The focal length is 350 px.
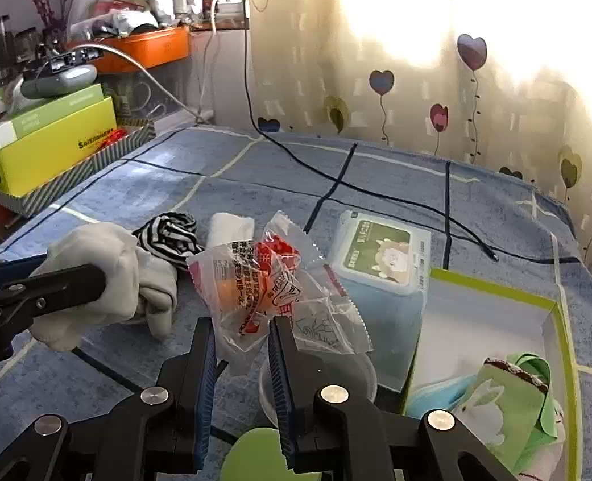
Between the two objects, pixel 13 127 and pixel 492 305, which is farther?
pixel 13 127

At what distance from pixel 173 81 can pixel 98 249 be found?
73.8 centimetres

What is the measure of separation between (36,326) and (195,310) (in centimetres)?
17.4

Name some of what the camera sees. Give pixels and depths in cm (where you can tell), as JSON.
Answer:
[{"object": "green sock", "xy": [519, 397], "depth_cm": 16.7}, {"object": "black cable", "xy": [353, 187]}, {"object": "clear crinkly snack packet", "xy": [269, 294]}, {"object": "green sponge", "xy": [269, 476], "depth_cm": 14.5}, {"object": "green-rimmed box lid", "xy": [564, 363]}]

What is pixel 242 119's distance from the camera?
777mm

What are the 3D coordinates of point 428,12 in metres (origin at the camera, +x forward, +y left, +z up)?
(0.473, -0.242, 0.379)

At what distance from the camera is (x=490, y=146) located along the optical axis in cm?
55.0

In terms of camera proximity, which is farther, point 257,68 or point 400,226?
point 257,68

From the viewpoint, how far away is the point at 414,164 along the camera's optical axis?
1.788 ft

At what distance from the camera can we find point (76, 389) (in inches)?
8.69

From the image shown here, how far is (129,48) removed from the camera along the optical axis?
55.9 centimetres

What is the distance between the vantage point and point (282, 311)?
13.3 centimetres

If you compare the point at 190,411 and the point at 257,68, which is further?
the point at 257,68

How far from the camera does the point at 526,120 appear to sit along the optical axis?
0.47 metres

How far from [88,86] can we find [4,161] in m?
0.22

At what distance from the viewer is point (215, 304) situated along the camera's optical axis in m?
0.13

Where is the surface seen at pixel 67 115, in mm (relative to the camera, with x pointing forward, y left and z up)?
(493, 395, 225)

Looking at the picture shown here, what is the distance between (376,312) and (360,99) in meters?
0.46
